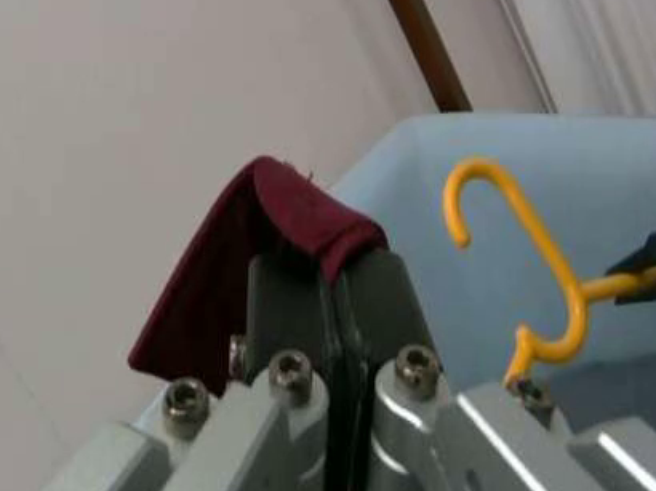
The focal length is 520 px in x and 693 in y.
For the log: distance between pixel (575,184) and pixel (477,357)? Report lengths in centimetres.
about 24.5 centimetres

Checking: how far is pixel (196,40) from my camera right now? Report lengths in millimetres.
about 747 millimetres

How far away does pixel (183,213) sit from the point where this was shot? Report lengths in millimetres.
about 712 millimetres

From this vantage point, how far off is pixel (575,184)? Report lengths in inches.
about 26.3 inches

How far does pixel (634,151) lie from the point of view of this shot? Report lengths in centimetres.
about 63.2 centimetres

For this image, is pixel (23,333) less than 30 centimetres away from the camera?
nope

